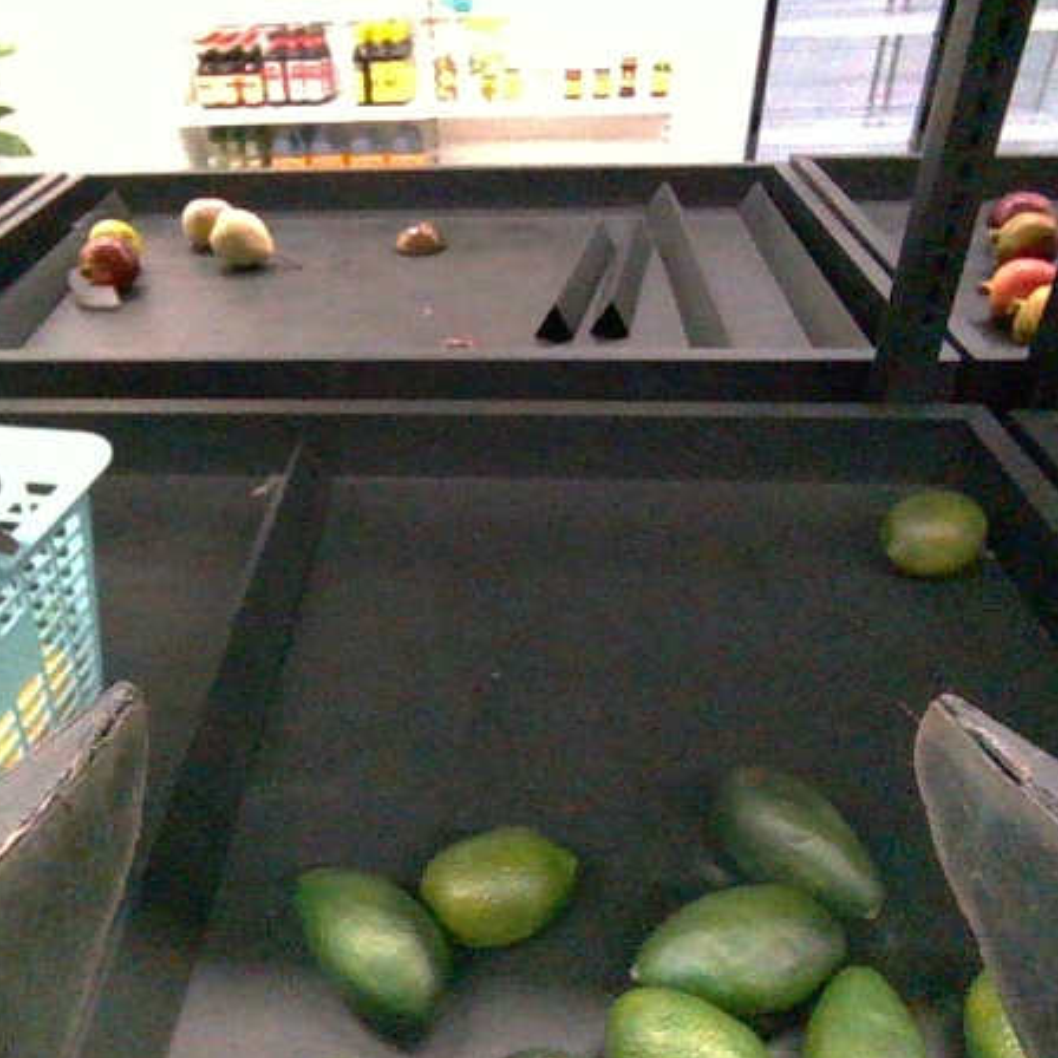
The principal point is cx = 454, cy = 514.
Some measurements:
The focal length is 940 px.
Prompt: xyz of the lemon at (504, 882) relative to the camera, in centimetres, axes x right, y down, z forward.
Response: [2.6, 19.3, 49.1]

